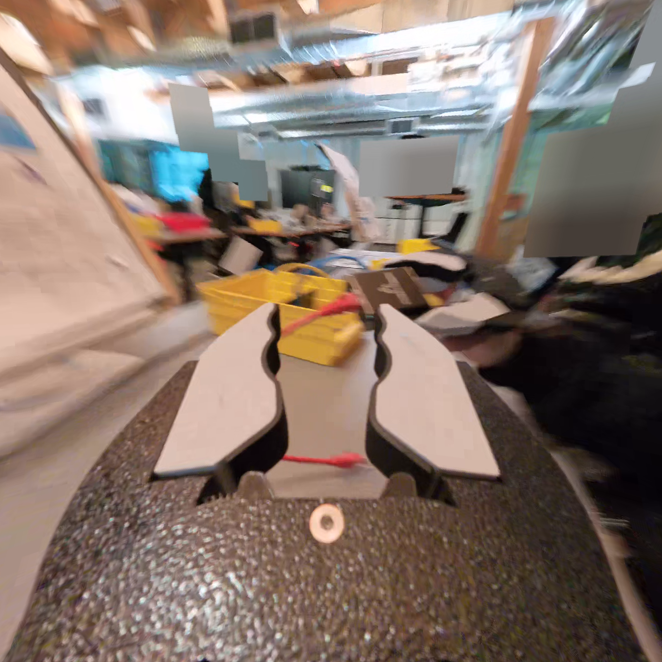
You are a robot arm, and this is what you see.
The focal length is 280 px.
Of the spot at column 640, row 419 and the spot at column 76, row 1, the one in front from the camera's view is the spot at column 640, row 419.
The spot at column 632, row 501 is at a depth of 27 centimeters.
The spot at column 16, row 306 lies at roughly 28 centimeters from the camera.
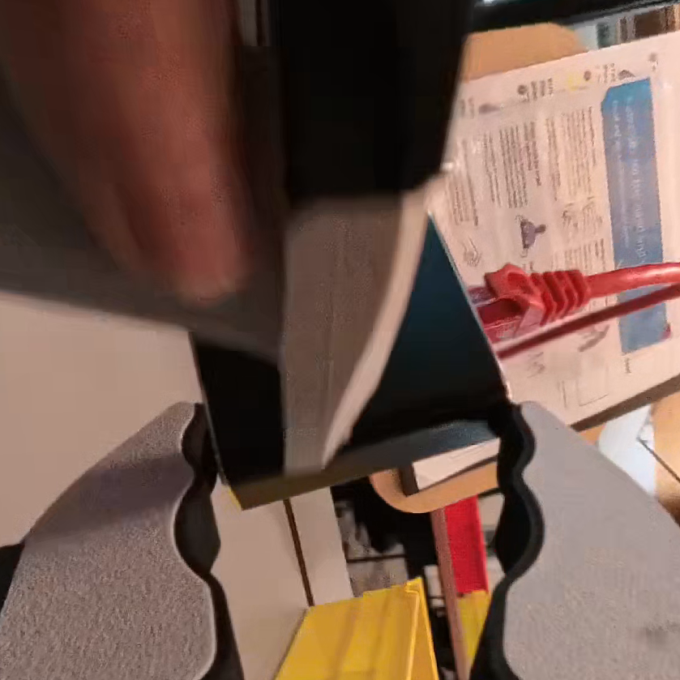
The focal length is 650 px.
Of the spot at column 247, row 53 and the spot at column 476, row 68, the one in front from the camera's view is the spot at column 247, row 53.
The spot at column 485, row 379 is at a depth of 12 centimeters.
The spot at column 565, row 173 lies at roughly 53 centimeters from the camera.
